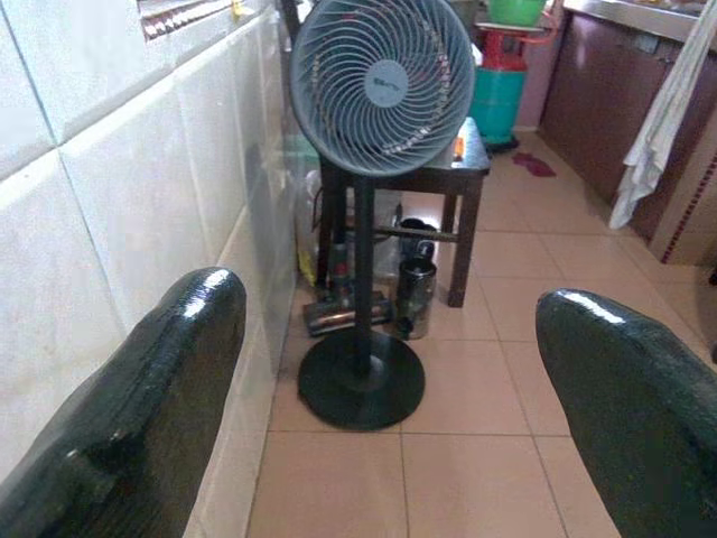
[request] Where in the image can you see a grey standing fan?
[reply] (381, 84)
